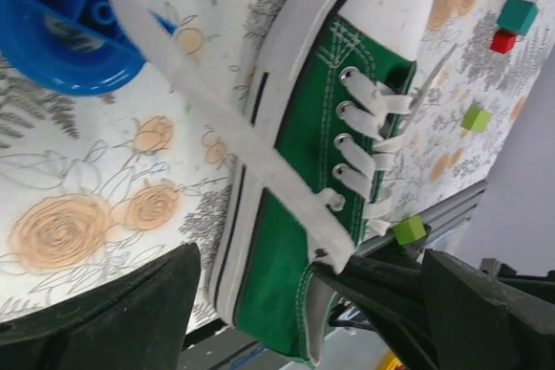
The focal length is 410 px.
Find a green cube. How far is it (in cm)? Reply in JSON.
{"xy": [521, 10], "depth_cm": 38.1}
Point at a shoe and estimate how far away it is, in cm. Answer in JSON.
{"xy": [335, 64], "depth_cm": 19.7}
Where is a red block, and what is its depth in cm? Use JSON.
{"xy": [503, 40], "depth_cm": 40.5}
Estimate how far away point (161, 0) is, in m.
0.156
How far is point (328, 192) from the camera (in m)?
0.225
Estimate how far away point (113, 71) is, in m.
0.142
